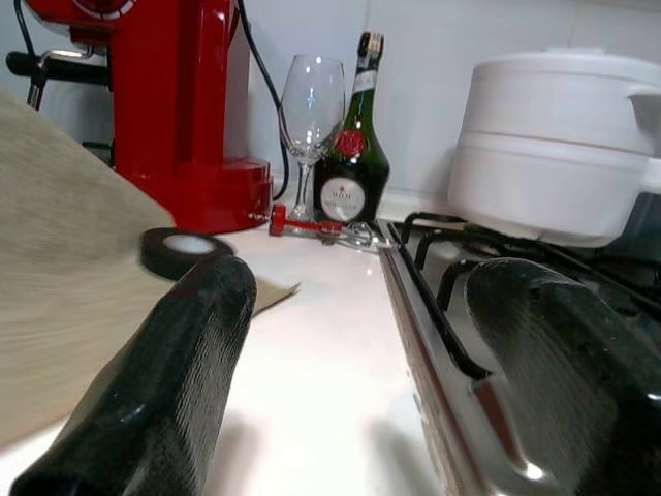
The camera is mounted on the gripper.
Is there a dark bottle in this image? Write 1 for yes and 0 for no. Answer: 1
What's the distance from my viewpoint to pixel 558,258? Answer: 14.8 in
